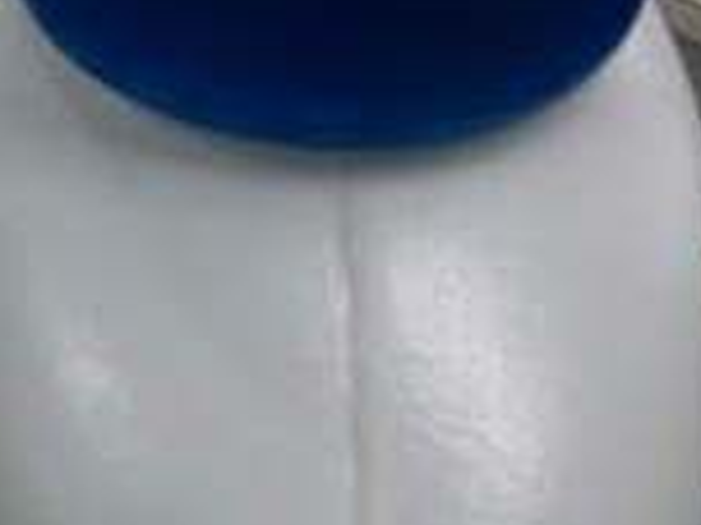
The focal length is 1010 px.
At what distance from the camera does the bottle located at x=320, y=416 appear? 6.2 cm
Along the viewing direction, how far away is pixel x=421, y=347? 6.5 cm
Estimate how far the bottle located at x=320, y=416 lies from pixel x=209, y=416 in the physical scene. 0.7 cm
Guess how far pixel x=297, y=402 is from the lens. 6.2 cm
How far are pixel x=320, y=310 and pixel x=329, y=462 from each other? 0.9 cm
